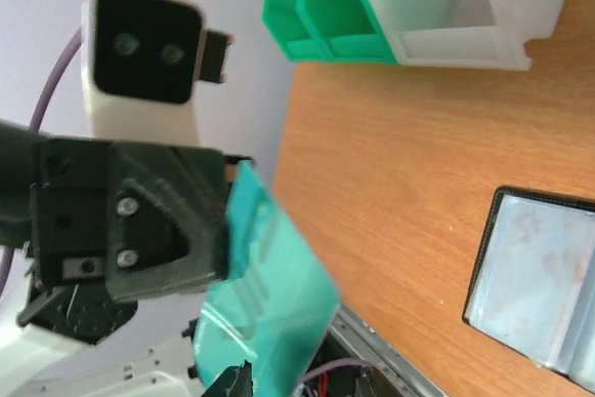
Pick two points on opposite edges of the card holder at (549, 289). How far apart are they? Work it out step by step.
Actual size: about 10.3 cm
Opposite edges: (545, 366), (573, 197)
Size in the image = sqrt((573 - 545)^2 + (366 - 197)^2) = 171 px
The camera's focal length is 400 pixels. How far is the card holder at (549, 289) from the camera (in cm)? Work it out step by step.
Depth = focal length * actual size / size in the image = 400 * 10.3 / 171 = 24.1 cm
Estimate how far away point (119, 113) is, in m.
0.172
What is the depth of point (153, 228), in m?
0.163
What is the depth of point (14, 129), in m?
0.217
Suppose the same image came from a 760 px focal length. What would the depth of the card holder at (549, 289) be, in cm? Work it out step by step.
Depth = focal length * actual size / size in the image = 760 * 10.3 / 171 = 45.8 cm
